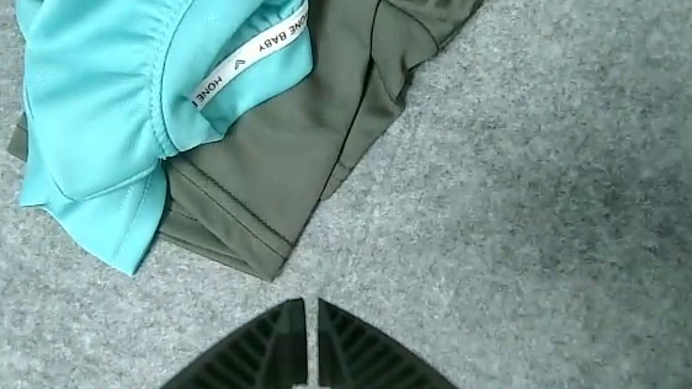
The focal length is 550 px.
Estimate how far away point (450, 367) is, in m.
0.242
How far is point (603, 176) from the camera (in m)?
0.237
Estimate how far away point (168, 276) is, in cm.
25.9
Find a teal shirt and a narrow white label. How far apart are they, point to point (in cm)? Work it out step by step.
Teal shirt: pixel (131, 19), depth: about 21.1 cm
Narrow white label: pixel (286, 31), depth: about 22.7 cm
Offset in the image plane: about 5.7 cm
Depth offset = 22.7 - 21.1 = 1.6 cm
Total distance = sqrt(offset in the image plane^2 + depth offset^2) = sqrt(5.7^2 + 1.6^2) = 5.9 cm
